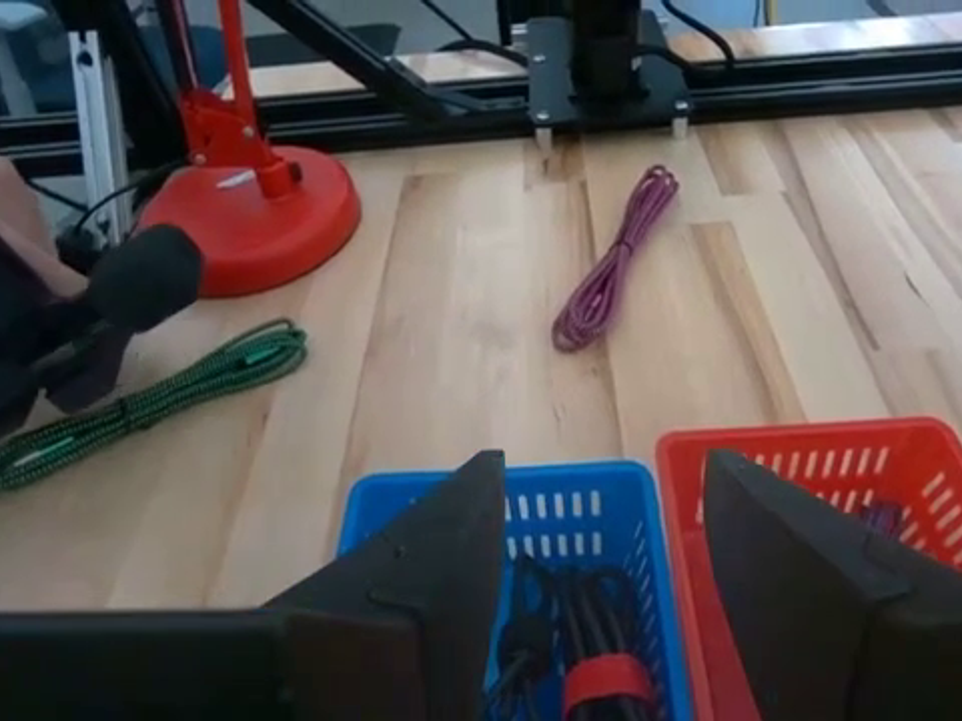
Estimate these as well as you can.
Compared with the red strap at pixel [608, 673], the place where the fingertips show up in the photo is higher.
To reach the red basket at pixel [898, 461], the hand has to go right.
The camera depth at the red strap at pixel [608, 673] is 201 mm.
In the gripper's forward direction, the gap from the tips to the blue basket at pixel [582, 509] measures 123 mm.
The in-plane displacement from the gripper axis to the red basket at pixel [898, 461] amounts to 129 mm right and 71 mm down.
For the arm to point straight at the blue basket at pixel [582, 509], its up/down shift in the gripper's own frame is 87 mm down.
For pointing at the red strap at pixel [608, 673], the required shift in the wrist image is down.
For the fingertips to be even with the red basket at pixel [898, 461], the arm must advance 132 mm.
